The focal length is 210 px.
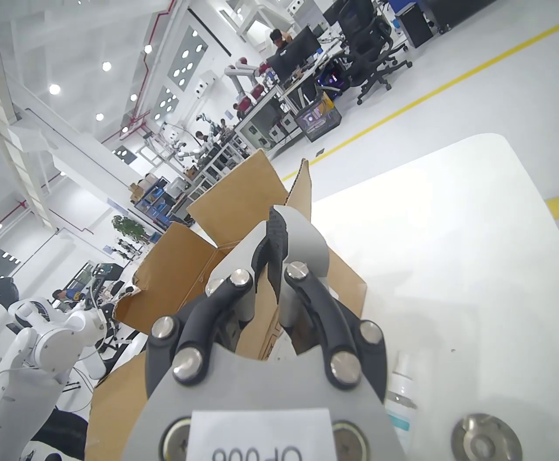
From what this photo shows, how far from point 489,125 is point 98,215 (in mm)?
9140

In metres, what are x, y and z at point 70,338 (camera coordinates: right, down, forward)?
(-0.367, 0.212, 0.356)

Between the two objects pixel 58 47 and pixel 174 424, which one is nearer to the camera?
pixel 174 424

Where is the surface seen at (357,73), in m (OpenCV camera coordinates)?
(1.125, -1.925, 2.610)

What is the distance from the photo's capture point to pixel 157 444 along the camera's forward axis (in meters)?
0.04

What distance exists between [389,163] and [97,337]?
1.78 meters

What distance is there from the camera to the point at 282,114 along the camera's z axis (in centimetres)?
362.6

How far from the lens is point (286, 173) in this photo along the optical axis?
2967mm

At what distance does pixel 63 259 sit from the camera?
6222 mm

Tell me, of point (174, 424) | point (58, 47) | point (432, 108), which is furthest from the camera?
point (58, 47)

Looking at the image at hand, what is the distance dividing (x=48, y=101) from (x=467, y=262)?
7.39 m

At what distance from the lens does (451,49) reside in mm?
1883

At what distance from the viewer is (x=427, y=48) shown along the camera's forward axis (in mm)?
2330

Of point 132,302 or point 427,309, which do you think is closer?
point 427,309

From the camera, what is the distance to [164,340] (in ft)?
0.22

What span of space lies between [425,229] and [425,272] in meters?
0.08

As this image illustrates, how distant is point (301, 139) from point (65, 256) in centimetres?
791.0

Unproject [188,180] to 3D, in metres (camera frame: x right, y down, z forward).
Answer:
(-2.195, -1.088, 5.542)

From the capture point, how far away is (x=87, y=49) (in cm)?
414.3

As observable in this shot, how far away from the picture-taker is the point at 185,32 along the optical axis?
5.75 m

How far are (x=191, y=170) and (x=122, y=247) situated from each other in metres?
3.52

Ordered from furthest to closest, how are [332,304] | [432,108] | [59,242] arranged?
[59,242]
[432,108]
[332,304]
